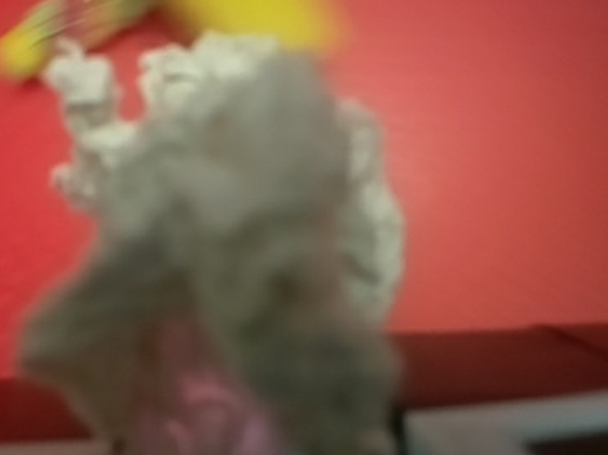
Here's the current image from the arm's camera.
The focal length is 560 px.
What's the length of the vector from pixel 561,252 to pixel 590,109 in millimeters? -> 44
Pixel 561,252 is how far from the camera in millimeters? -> 169
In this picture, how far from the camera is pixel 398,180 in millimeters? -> 164
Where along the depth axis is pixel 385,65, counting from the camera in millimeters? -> 164
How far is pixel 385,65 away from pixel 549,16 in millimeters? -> 53
